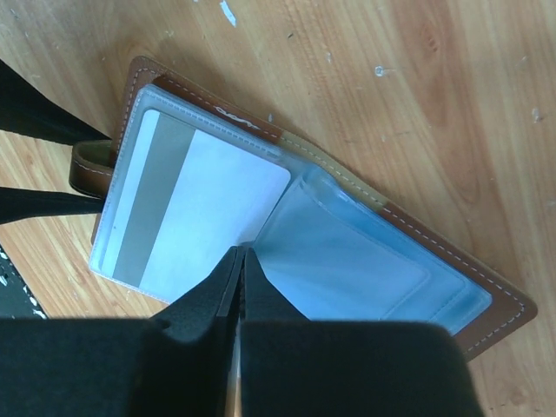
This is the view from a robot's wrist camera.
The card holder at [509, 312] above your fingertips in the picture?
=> no
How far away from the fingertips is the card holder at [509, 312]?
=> 9.6 centimetres
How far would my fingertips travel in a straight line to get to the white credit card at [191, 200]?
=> 3.0 centimetres
